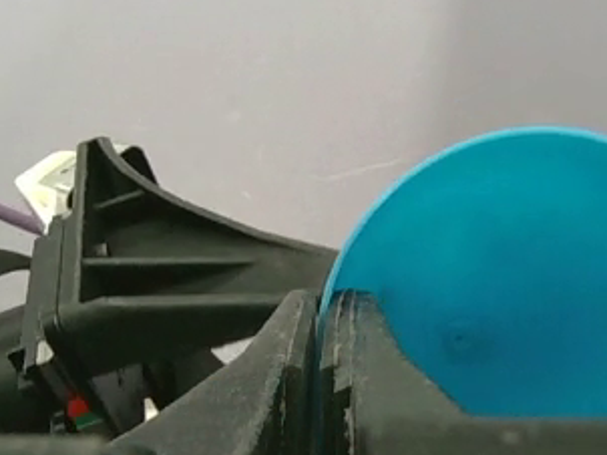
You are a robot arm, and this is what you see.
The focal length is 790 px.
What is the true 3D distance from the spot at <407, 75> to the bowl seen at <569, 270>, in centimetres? 57.4 cm
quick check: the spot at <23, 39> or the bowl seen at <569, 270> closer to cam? the bowl seen at <569, 270>
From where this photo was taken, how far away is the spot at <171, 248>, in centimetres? 24.0 cm
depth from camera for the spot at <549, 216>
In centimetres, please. 15.5 cm
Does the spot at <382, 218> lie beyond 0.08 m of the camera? yes
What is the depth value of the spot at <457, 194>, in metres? 0.154 m
